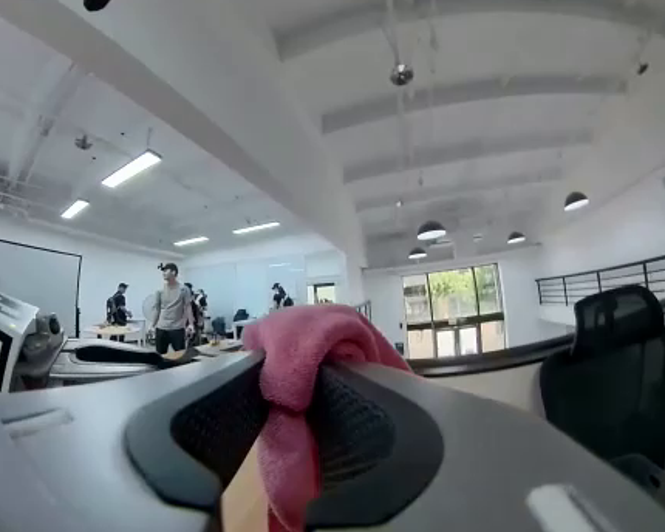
| distance camera to the point at (294, 245) | 5.86 m |
| camera-to-point at (455, 64) distance | 2.19 m |
| sensor-to-point at (141, 269) distance | 4.85 m |
| distance from camera to the point at (359, 56) | 2.03 m |
| the point at (277, 48) distance from lens | 1.76 m |
| direct distance the point at (359, 56)–the point at (279, 71) | 0.94 m |
| closer: the point at (279, 71) or the point at (302, 370) | the point at (302, 370) |
